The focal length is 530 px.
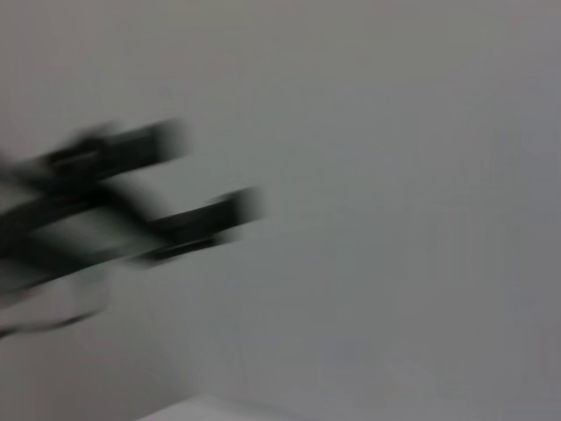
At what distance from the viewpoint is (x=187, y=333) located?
764 millimetres

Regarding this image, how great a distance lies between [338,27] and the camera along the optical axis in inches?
22.29

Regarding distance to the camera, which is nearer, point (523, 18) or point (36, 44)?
point (523, 18)

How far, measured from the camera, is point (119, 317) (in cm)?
85.5

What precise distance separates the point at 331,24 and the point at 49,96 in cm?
54.4

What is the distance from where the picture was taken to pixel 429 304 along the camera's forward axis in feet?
1.773

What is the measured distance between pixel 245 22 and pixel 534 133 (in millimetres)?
350

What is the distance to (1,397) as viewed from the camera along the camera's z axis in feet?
3.728

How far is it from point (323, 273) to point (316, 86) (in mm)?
210

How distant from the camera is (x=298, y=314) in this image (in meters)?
0.641

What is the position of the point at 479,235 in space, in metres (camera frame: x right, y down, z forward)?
(0.183, 0.022, 0.507)

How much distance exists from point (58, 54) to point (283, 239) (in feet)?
1.686

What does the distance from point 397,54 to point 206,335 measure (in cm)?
44.8

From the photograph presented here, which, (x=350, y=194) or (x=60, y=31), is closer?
(x=350, y=194)

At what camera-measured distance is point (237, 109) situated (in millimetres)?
658

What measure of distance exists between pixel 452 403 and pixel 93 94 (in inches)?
25.92

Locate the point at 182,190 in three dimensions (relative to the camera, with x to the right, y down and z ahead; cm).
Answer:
(-14.3, -2.9, 73.1)

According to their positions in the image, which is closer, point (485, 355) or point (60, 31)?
point (485, 355)

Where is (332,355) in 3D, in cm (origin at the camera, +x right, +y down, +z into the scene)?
(5.4, 16.8, 62.1)

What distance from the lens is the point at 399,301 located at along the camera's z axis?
0.558 meters

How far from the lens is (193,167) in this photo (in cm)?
71.5
